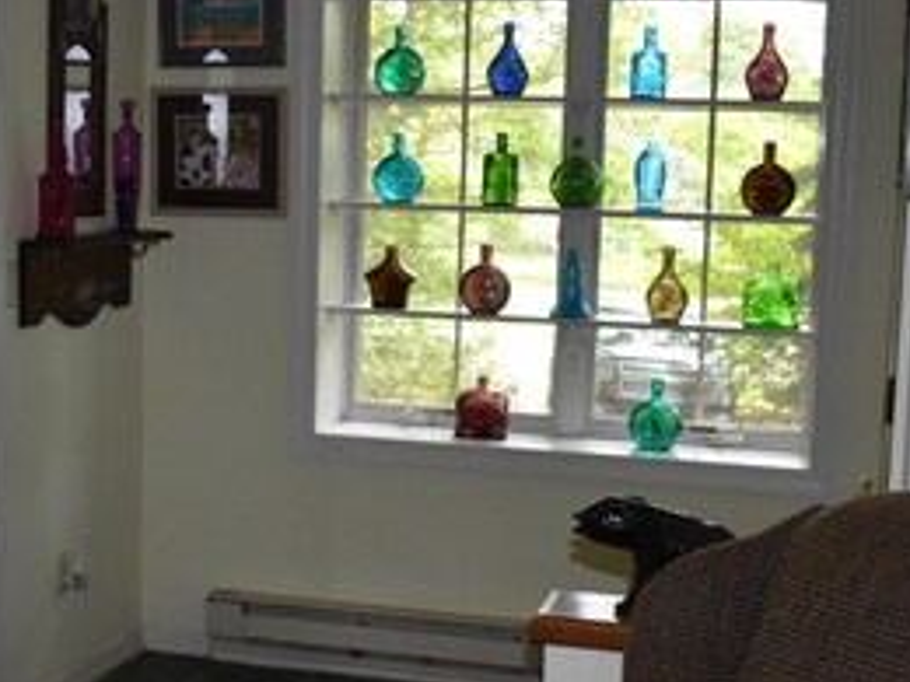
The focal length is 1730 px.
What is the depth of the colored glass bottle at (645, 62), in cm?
464.5
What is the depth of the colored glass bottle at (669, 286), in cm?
465.6
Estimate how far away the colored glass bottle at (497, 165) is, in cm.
478.5
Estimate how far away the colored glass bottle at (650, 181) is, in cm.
466.8
